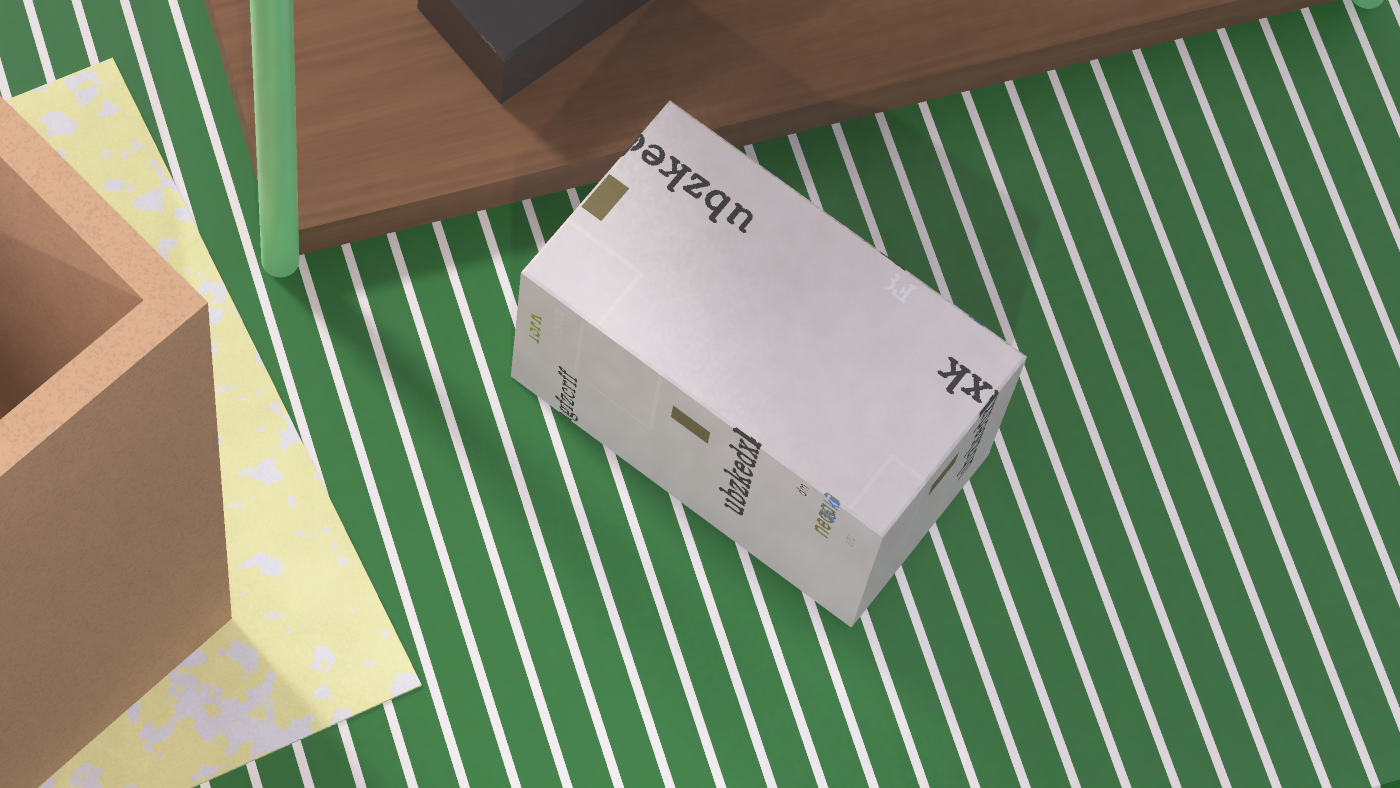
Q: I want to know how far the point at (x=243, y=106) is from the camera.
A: Roughly 118.9 cm from the viewpoint.
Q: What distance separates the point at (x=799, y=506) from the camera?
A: Depth: 111.6 cm.
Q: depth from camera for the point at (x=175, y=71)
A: About 121.0 cm.
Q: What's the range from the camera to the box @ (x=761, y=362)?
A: Somewhere near 111.0 cm.
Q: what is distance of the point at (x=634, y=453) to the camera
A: Close to 116.6 cm.
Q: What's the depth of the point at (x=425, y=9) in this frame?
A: 119.8 cm from the camera.
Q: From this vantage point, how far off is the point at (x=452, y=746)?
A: 114.1 cm, roughly.
